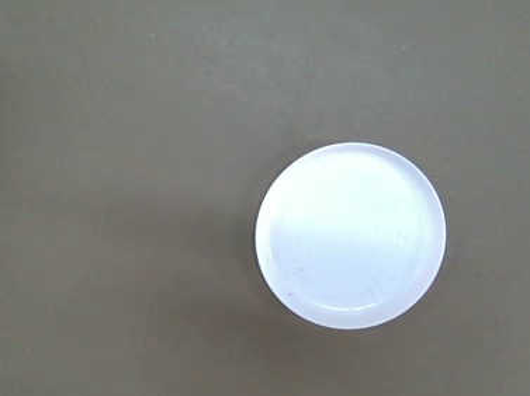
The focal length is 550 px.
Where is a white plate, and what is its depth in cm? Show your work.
Pixel: (350, 225)
Endpoints: (256, 235), (444, 235)
Size in pixels = 444 - 256 = 188 px
True size ≈ 18.2 cm
Depth = focal length · true size / size in pixels = 550 · 18.2 / 188 = 53.2 cm
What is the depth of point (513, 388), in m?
0.563
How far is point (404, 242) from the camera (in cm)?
53.8
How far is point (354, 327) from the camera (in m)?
0.545
